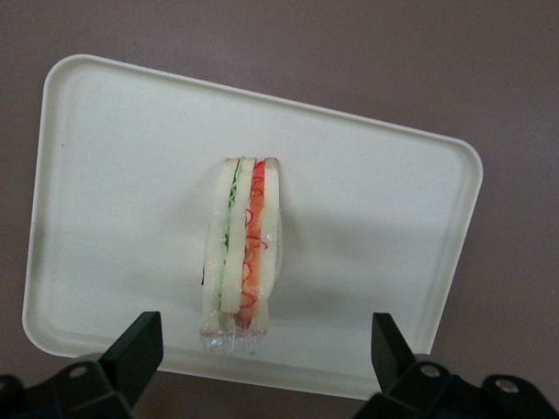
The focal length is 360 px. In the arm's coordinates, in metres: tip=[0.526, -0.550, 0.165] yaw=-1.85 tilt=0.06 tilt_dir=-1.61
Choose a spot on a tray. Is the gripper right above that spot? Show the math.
Tray: pixel (138, 139)
Where the gripper would land: (271, 258)
Offset right in the image ≈ -0.113 m
Offset up in the image ≈ 0.086 m
Image right, in the arm's axes = (cos(yaw), sin(yaw)) = (cos(-1.85), sin(-1.85)) = (-0.276, -0.961)
Image up, in the arm's axes = (-sin(yaw), cos(yaw)) = (0.961, -0.276)
Move = offset right × image right + offset up × image up = -0.113 × (-0.276, -0.961) + 0.086 × (0.961, -0.276) = (0.114, 0.085) m
Target = tip + move = (0.526, -0.550) + (0.114, 0.085) = (0.640, -0.465) m
Length of the move = √(0.114² + 0.085²) = 0.142 m
Lined up (within 0.02 m)? 0.142 ≥ 0.02, so no
